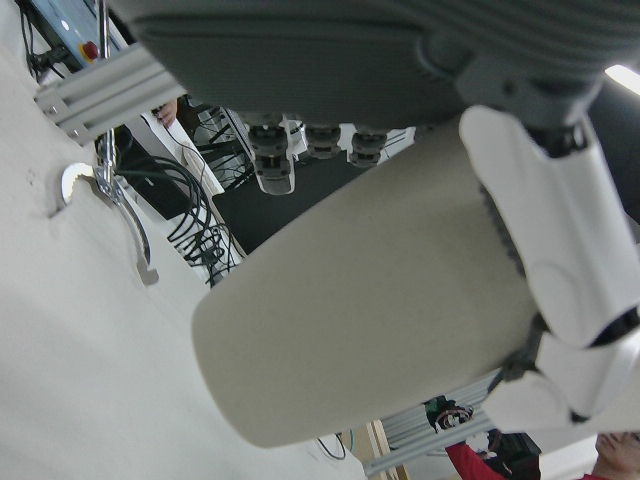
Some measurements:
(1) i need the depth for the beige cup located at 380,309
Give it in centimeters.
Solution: 11.4 centimeters.
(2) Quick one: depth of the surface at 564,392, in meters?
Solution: 0.093 meters.
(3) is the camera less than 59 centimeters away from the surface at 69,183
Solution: Yes.
